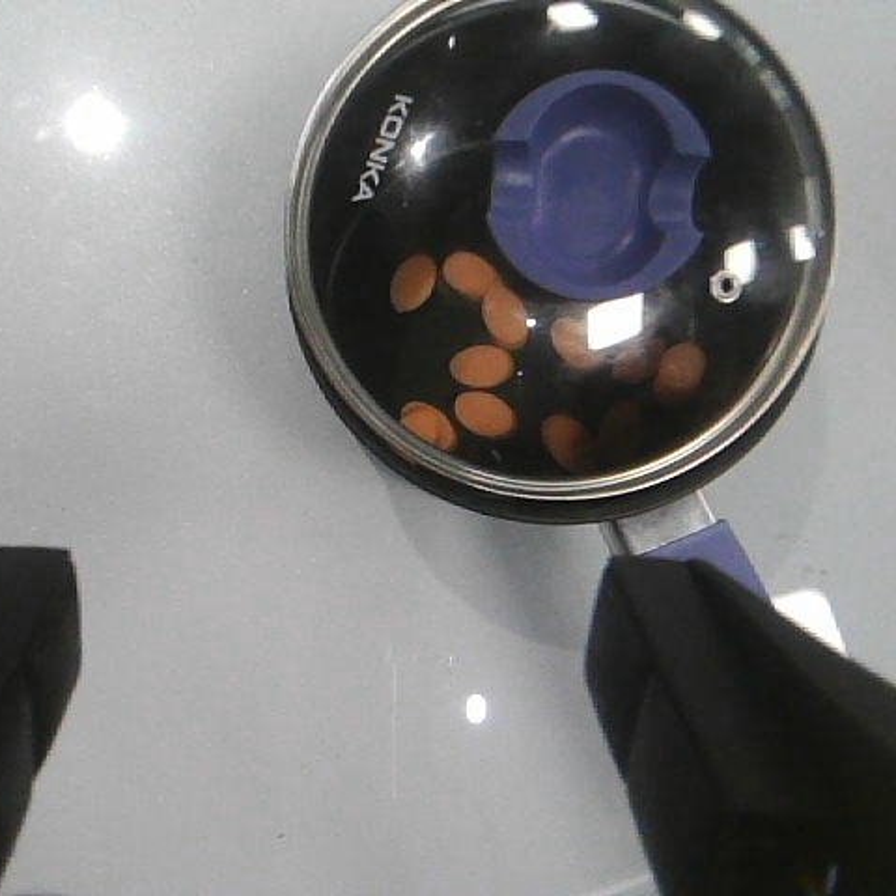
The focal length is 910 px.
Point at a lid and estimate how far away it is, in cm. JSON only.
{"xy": [560, 213], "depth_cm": 25.0}
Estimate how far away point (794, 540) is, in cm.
37.0
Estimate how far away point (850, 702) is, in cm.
7.8
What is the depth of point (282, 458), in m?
0.382
